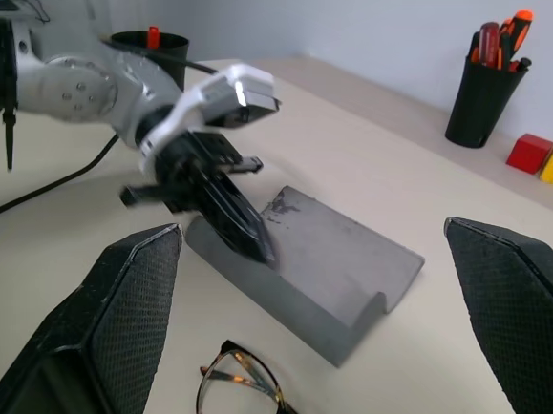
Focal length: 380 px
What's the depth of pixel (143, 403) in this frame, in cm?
The depth is 7.5 cm.

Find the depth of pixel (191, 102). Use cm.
Depth: 25.5 cm.

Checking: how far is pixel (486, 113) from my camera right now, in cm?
I'd say 53.9 cm.

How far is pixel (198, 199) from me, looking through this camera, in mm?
Estimated at 258 mm.

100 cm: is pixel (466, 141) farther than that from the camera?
no

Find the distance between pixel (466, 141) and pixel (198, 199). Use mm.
roughly 462 mm

